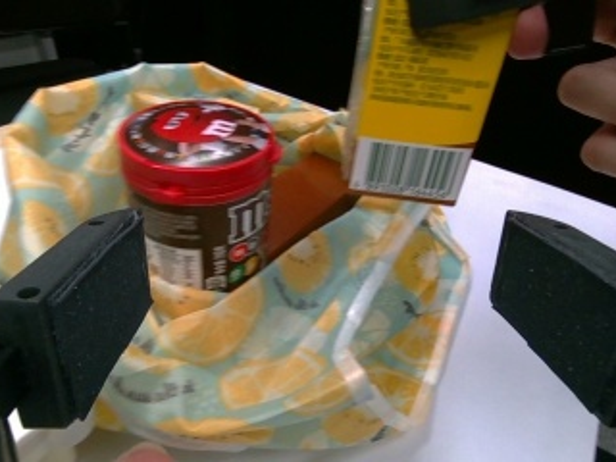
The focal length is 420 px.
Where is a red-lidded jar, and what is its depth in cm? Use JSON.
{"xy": [199, 149], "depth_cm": 16.0}
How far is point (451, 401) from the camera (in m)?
0.228
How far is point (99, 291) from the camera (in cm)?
7.7
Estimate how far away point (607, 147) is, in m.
0.171
